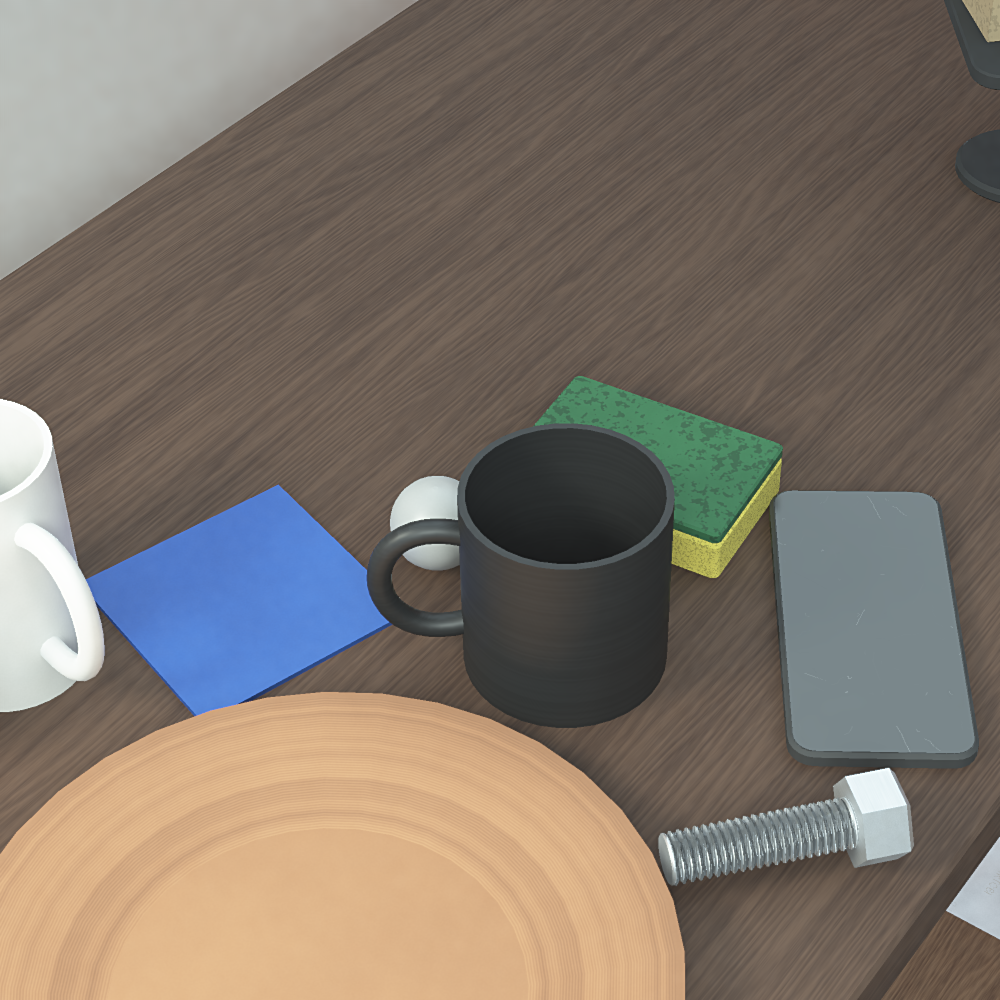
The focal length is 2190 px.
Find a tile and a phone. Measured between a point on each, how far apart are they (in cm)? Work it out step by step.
Tile: at (239, 602), depth ≈ 91.4 cm
Phone: at (869, 631), depth ≈ 88.7 cm
Offset across the image ≈ 25.9 cm
Depth offset = 91.4 - 88.7 = 2.7 cm
Distance = √(offset across the image² + depth offset²) = √(25.9² + 2.7²) = 26.0 cm
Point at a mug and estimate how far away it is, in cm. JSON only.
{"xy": [36, 572], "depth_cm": 83.6}
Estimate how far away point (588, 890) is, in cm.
78.7
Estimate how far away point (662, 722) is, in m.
0.864
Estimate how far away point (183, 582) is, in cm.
92.3
